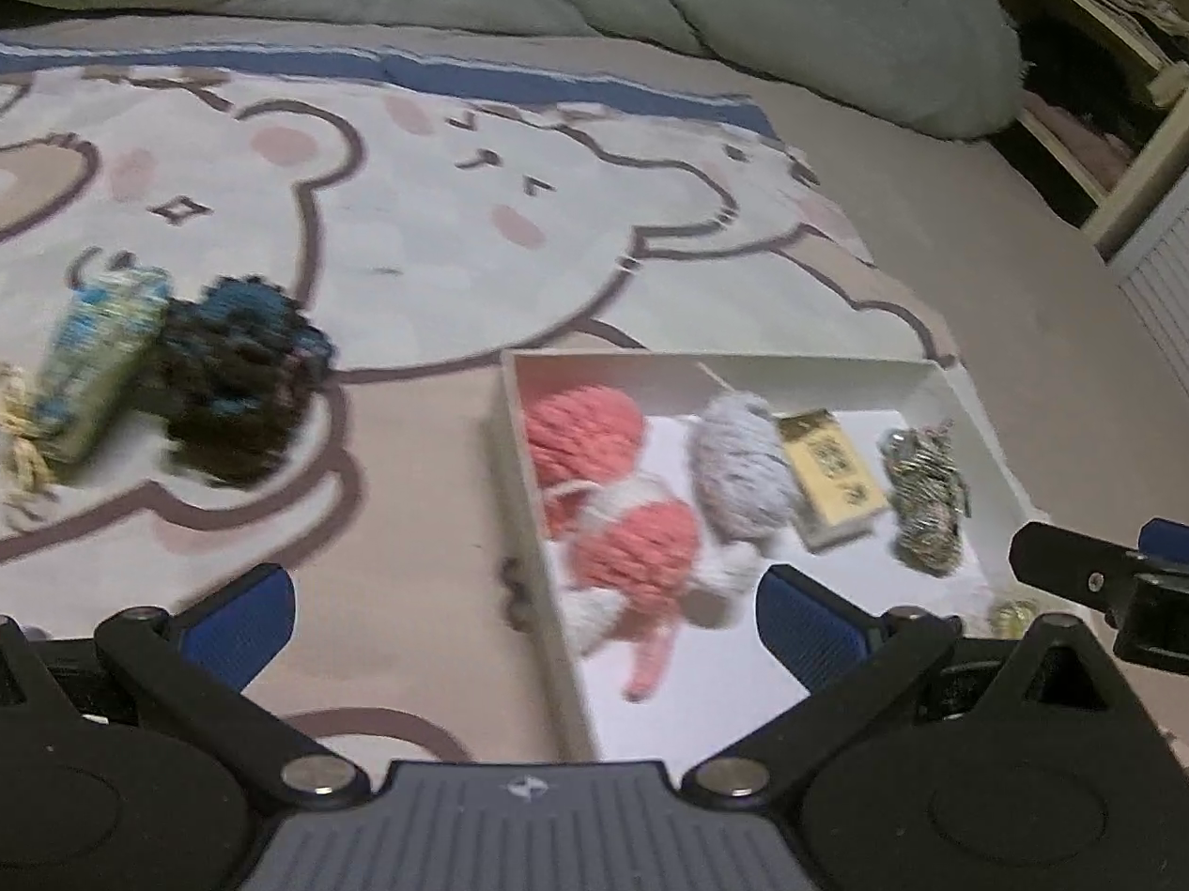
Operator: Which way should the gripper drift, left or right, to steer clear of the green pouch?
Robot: Right.
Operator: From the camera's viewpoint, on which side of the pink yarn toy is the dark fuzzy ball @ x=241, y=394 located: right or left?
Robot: Left.
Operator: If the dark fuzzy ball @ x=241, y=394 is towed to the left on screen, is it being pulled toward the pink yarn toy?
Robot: No.
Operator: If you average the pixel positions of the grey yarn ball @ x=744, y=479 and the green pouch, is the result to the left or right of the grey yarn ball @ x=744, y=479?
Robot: Left.
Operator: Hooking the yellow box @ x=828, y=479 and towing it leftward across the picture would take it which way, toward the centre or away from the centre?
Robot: Toward the centre.
